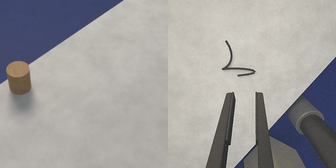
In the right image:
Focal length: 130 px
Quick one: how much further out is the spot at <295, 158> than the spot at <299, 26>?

roughly 111.0 centimeters

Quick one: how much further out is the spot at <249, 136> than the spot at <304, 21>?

roughly 10.2 centimeters

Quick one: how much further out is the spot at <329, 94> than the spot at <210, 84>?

roughly 104.9 centimeters

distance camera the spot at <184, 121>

roughly 33.7 centimeters

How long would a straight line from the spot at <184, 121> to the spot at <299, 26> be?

roughly 36.8 centimeters

